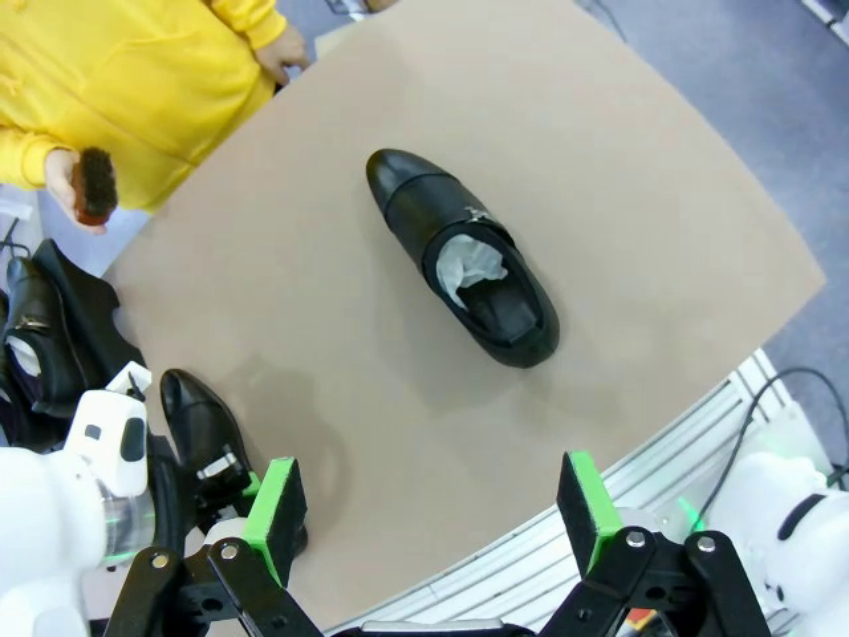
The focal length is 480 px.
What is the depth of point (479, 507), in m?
0.451
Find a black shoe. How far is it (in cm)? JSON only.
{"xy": [429, 209], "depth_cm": 42.7}
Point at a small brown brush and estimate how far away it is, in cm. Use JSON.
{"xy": [93, 179], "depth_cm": 50.2}
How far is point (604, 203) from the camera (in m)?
0.449
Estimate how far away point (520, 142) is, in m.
0.479
